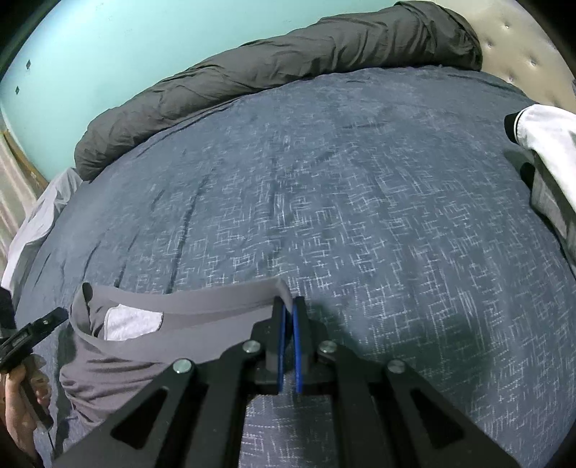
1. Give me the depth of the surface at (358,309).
14.3 centimeters.
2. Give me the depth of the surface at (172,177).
35.8 centimeters.
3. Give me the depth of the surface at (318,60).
46.9 centimeters.
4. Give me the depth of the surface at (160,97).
55.7 centimeters.
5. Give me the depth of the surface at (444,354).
10.5 centimeters.
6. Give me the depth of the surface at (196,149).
40.5 centimeters.
